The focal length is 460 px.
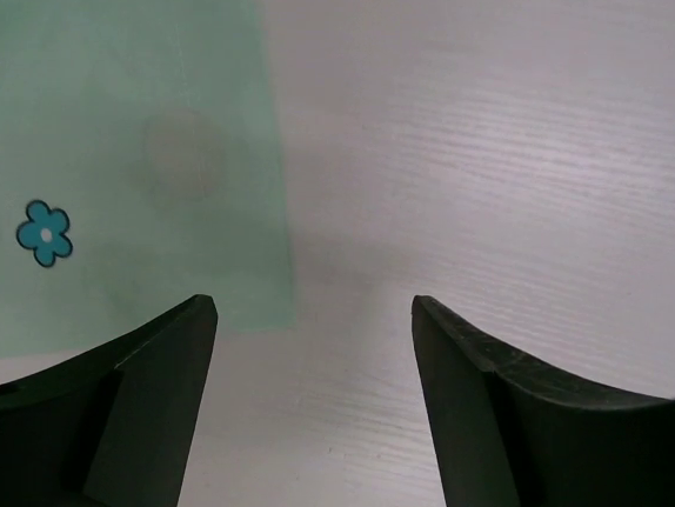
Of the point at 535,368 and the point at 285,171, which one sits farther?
the point at 285,171

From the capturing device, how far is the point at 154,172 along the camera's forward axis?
18.0cm

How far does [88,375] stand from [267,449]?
13.1 centimetres

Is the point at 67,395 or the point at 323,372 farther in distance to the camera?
the point at 323,372

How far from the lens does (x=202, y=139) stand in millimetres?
177

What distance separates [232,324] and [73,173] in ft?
0.290

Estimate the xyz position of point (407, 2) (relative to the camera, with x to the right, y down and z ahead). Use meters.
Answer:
(0.025, -0.090, 0.165)

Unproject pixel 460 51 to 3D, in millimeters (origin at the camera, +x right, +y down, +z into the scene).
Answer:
(44, -73, 166)

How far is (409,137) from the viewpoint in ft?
0.564

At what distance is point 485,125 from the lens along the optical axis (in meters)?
0.169

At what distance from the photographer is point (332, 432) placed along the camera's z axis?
19.2 centimetres

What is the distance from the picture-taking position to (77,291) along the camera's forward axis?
190 millimetres

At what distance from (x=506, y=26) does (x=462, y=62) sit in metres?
0.019

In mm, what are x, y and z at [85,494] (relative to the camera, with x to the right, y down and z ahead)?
(-39, 37, 70)

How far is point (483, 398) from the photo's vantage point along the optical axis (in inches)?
3.06

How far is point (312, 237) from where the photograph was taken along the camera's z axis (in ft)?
0.590

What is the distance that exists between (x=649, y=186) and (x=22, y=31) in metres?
0.245

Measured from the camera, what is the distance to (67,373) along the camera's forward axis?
0.082m

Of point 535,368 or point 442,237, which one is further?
point 442,237

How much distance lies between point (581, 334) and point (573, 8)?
11.9 centimetres

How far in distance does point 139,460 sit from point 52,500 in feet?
0.081
